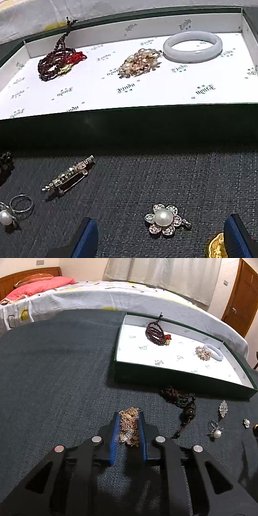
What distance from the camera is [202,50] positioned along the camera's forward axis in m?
0.27

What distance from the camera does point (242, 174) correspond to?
0.521ft

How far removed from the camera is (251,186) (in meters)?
0.15

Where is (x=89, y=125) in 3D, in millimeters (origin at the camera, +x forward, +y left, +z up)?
(193, 28, 3)

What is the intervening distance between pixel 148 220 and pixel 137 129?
0.216ft

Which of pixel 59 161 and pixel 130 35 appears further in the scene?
pixel 130 35

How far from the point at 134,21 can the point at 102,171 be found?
0.23 metres

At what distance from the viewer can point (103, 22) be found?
0.35 meters

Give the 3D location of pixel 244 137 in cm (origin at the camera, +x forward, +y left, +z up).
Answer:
(17.3, -8.0, -0.5)

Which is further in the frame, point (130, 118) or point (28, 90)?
point (28, 90)

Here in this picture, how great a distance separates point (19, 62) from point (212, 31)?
0.28m

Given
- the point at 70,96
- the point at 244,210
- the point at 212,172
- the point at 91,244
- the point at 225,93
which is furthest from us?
the point at 70,96

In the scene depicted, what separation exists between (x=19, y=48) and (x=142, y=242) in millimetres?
356

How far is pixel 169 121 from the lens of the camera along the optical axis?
17.8 centimetres

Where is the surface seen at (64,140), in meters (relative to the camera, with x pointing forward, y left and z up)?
(0.211, 0.051, -0.009)

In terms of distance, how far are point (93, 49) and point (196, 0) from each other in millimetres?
263

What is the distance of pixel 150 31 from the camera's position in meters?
0.34

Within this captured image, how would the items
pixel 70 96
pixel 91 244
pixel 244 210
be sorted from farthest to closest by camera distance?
pixel 70 96, pixel 244 210, pixel 91 244

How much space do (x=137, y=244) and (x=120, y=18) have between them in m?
0.29

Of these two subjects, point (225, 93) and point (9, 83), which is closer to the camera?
point (225, 93)

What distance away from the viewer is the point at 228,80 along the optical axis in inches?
9.30

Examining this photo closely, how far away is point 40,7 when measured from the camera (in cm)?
60.6

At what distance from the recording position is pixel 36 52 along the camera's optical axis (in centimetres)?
39.7
